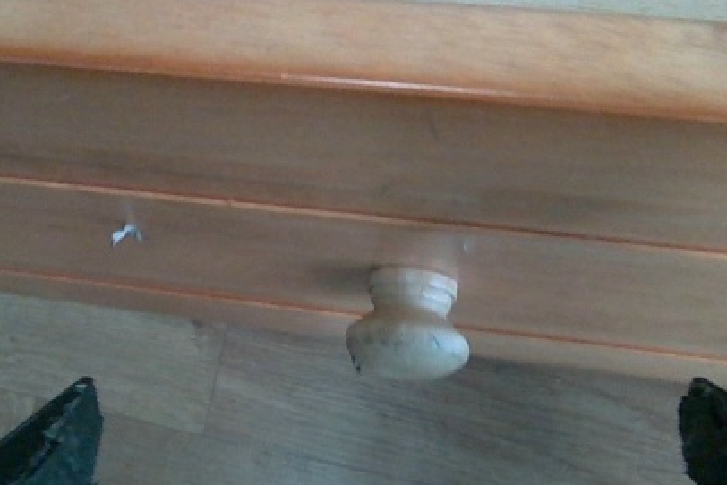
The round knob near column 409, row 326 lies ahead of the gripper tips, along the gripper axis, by 0.033 metres.
